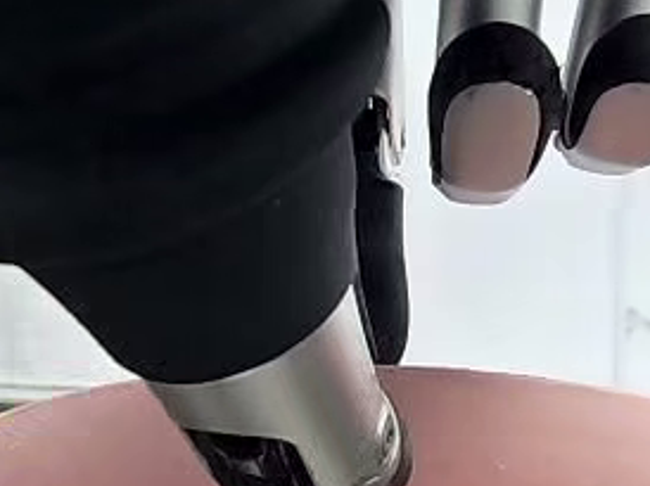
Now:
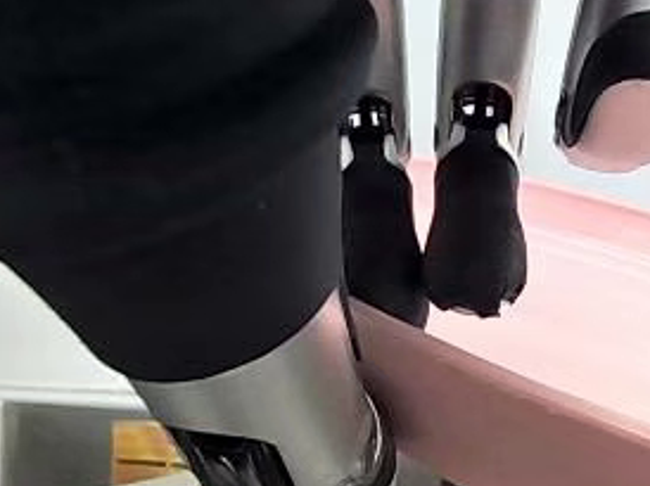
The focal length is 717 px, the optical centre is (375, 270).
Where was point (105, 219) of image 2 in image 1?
on the gripper
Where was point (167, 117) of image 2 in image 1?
on the gripper
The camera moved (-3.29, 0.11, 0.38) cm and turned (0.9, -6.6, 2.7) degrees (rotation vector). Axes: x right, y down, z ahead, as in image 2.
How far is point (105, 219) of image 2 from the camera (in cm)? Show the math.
Match in image 1: it moves with the camera, so can't triangulate
Estimated depth: about 5.8 cm
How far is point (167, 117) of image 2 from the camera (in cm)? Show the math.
Match in image 1: it moves with the camera, so can't triangulate
Estimated depth: about 5.4 cm
